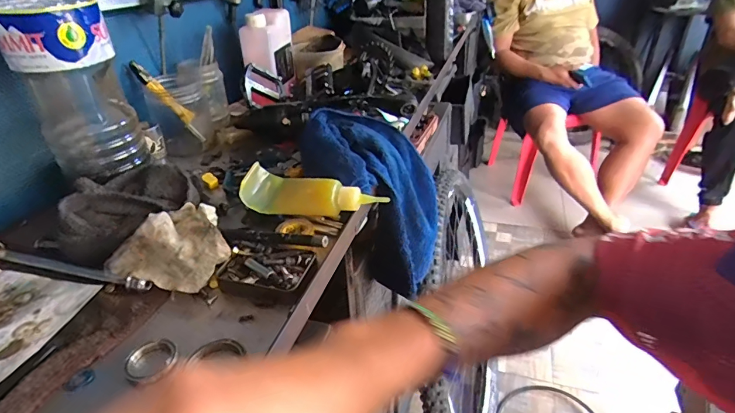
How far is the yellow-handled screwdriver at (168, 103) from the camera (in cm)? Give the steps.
Edge pixels: (129, 62), (205, 138)
Actual size across the view ≈ 17.4 cm
Size in the image = sqrt((205 - 129)^2 + (138 - 62)^2) = 107 px
Focal length ≈ 410 px
Distance from the camera = focal length * actual size / size in the image = 410 * 17.4 / 107 = 66.7 cm
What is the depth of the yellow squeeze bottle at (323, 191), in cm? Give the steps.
Edge pixels: (248, 170), (387, 202)
Actual size across the view ≈ 16.2 cm
Size in the image = sqrt((387 - 248)^2 + (202 - 170)^2) = 143 px
Distance from the camera = focal length * actual size / size in the image = 410 * 16.2 / 143 = 46.4 cm
